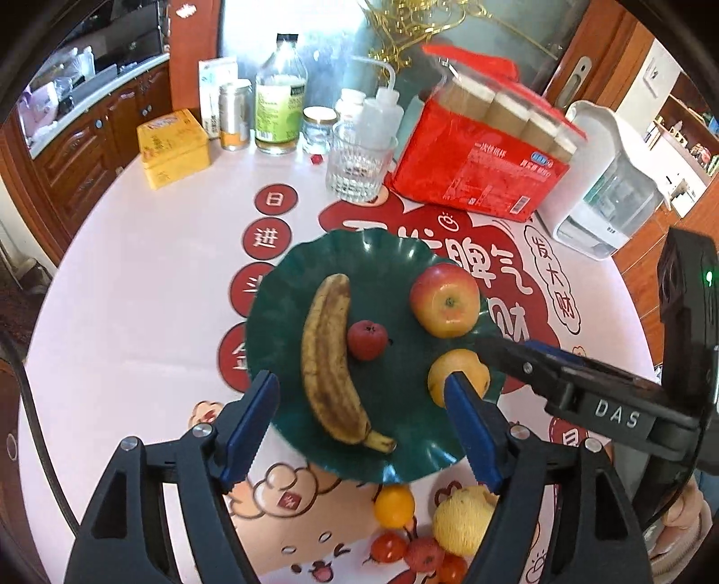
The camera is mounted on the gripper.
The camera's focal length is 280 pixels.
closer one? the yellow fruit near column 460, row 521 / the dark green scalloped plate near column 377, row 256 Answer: The yellow fruit, I think.
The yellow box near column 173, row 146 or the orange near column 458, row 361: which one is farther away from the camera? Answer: The yellow box is further.
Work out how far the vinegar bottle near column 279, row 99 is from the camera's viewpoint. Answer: The camera is 288 millimeters from the vinegar bottle near column 279, row 99.
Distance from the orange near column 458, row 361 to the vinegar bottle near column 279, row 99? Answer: Estimated: 383 millimeters.
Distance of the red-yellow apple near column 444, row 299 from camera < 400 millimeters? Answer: Yes.
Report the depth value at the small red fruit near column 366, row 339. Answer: The depth is 216 millimeters.
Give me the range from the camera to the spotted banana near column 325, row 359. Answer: I'd estimate 197 millimeters.
